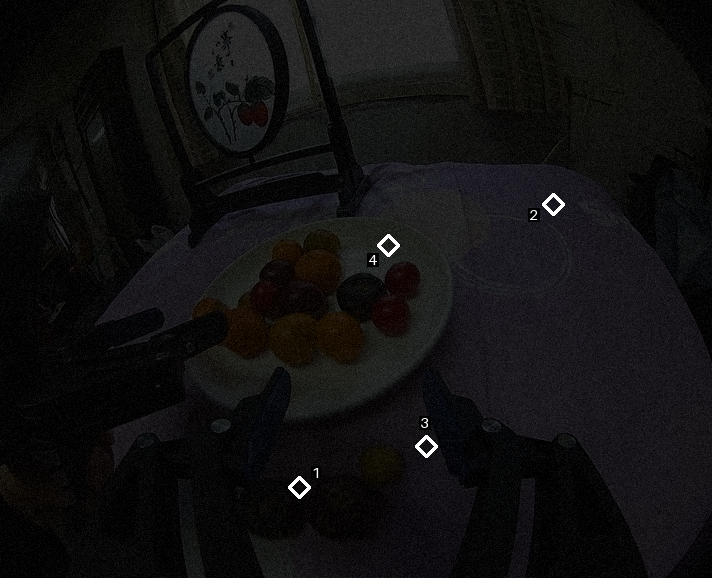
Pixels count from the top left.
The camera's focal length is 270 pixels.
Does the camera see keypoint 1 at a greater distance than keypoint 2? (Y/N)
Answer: N
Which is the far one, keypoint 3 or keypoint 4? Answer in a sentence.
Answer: It would be keypoint 4.
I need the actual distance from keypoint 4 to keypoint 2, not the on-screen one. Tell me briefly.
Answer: About 25.2 centimeters apart.
